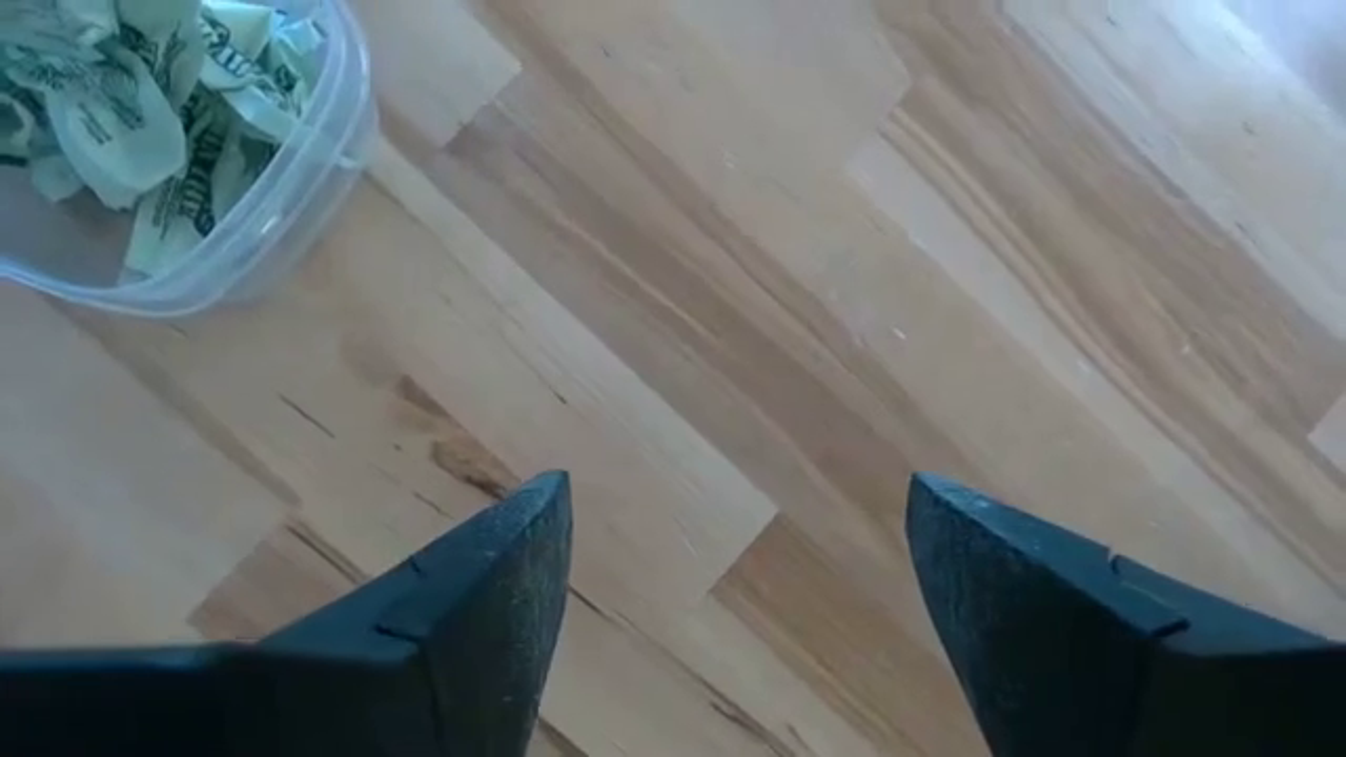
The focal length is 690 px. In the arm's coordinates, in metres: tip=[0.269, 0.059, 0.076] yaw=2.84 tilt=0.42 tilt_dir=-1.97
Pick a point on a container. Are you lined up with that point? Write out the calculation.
Container: at (64, 249)
Going straight down, the gripper lands at: (708, 461)
Error right in the picture ~ -0.178 m
Error up in the picture ~ 0.058 m
Picture right, in the arm's axes = (cos(yaw), sin(yaw)) = (cos(2.84), sin(2.84)) = (-0.955, 0.297)
Picture up, in the arm's axes = (-sin(yaw), cos(yaw)) = (-0.297, -0.955)
Move = error right * picture right + error up * picture up = -0.178 * (-0.955, 0.297) + 0.058 * (-0.297, -0.955) = (0.153, -0.108) m
New position = tip + move = (0.269, 0.059) + (0.153, -0.108) = (0.422, -0.049) m
Distance to move = sqrt(0.153**2 + (-0.108)**2) = 0.187 m
Lined up (within 0.02 m)? 0.187 >= 0.02, so no
